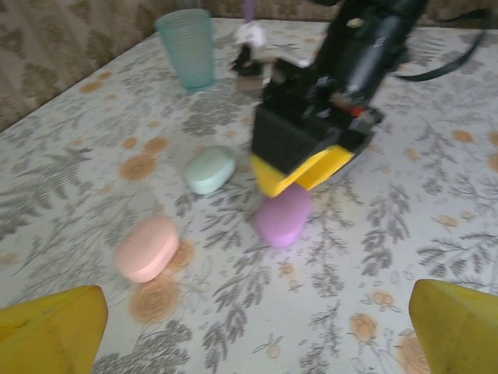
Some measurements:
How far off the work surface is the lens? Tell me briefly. It's 0.231 m up.
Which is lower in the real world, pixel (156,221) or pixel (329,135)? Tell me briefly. It's pixel (156,221).
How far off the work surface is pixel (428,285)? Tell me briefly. It's 0.147 m up.
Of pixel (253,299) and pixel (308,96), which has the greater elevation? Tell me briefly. Pixel (308,96) is higher.
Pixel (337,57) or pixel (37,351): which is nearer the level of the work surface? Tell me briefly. Pixel (337,57) is lower.
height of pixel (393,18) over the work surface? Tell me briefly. It's 0.152 m up.
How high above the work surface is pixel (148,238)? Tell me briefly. It's 0.026 m up.
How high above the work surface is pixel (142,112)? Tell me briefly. Its height is 0.000 m.
